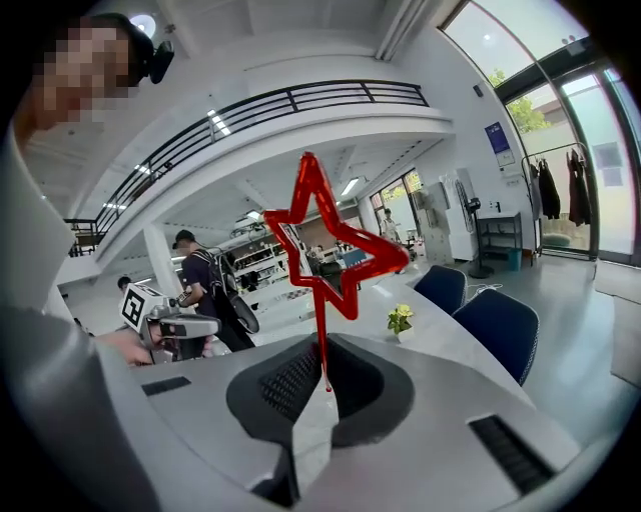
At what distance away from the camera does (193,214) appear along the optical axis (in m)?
2.829

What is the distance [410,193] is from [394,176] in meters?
0.843

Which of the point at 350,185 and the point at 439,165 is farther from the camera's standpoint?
the point at 350,185

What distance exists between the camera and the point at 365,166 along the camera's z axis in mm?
3821

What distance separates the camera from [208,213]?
3.157 m

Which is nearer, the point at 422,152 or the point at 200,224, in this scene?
the point at 422,152

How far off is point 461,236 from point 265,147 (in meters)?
3.744

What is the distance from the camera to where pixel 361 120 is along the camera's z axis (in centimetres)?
175.1

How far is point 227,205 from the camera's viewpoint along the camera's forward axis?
10.682 ft

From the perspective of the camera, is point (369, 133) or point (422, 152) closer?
point (369, 133)

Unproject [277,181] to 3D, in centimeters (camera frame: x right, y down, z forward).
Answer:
(-101.9, -175.9, 313.0)

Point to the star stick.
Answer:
(330, 240)

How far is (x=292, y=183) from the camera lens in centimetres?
351.3

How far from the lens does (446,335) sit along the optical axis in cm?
47.7

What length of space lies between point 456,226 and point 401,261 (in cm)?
368.9

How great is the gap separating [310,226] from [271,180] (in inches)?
105.54

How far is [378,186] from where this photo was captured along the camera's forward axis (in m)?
5.204

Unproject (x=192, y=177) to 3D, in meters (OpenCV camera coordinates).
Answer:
(-1.855, -1.167, 1.609)
